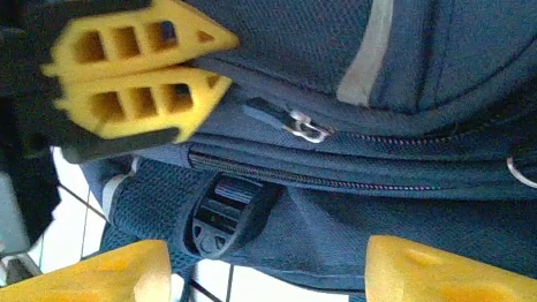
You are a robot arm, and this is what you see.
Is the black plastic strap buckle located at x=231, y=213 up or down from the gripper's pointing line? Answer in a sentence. In gripper coordinates, pointing straight at the black plastic strap buckle located at x=231, y=213 requires the gripper to move down.
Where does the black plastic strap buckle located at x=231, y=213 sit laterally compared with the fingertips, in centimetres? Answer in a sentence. To be in line with the black plastic strap buckle located at x=231, y=213, the fingertips should slide 1.2 cm to the left.
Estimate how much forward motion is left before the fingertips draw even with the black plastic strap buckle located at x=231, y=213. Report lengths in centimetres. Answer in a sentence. Projected onto the approach axis, the distance from the fingertips to the black plastic strap buckle located at x=231, y=213 comes to 7.6 cm.
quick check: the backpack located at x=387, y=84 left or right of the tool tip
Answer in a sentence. In this image, the backpack located at x=387, y=84 sits on the gripper's right.
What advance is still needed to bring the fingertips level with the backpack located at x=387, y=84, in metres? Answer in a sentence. Along where the gripper points, the separation between its tips and the backpack located at x=387, y=84 is 0.049 m.
